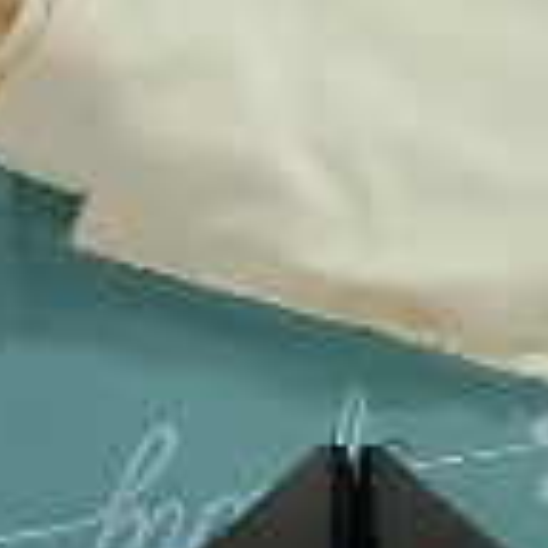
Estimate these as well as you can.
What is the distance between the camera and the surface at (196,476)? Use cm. 37.2 centimeters
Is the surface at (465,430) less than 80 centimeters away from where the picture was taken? yep
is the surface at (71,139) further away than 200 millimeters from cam yep
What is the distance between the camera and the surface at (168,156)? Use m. 0.330 meters
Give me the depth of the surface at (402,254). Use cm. 36.9 centimeters
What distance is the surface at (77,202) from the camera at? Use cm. 35.7 centimeters
